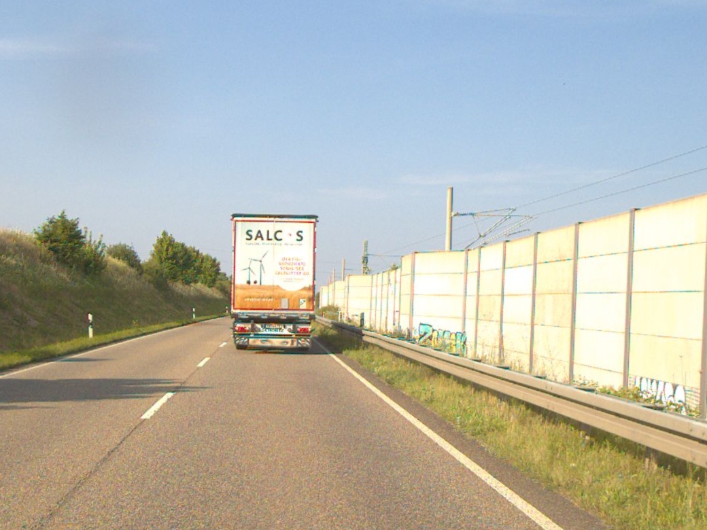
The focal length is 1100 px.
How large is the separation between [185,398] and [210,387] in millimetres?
2455

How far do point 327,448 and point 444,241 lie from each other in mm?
47354

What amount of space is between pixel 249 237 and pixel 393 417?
17769 mm

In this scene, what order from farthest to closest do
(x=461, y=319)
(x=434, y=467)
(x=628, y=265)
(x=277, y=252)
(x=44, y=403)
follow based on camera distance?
1. (x=461, y=319)
2. (x=277, y=252)
3. (x=628, y=265)
4. (x=44, y=403)
5. (x=434, y=467)

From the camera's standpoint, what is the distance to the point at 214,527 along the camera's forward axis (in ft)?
24.8

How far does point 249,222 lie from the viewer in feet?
106

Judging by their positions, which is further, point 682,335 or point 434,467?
point 682,335

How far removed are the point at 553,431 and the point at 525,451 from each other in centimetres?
34

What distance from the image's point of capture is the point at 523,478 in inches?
392

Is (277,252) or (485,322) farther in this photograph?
(485,322)

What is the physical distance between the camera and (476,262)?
1946 inches

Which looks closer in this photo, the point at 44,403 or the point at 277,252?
the point at 44,403

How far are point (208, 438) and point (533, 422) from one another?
406cm

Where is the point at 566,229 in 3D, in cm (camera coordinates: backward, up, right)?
(-3501, 106, 668)

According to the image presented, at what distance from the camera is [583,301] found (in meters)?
32.9

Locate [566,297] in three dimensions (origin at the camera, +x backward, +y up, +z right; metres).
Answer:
(-34.66, -0.99, 6.63)

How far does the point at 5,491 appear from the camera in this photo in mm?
8705

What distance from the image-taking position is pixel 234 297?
32256mm

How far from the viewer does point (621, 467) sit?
9.99m

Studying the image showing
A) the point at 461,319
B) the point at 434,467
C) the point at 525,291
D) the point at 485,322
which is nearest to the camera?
the point at 434,467

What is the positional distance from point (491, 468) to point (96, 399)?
8.40m

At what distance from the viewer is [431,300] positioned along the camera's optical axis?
2145 inches

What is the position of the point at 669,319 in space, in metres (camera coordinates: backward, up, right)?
(-25.90, -1.22, 7.31)
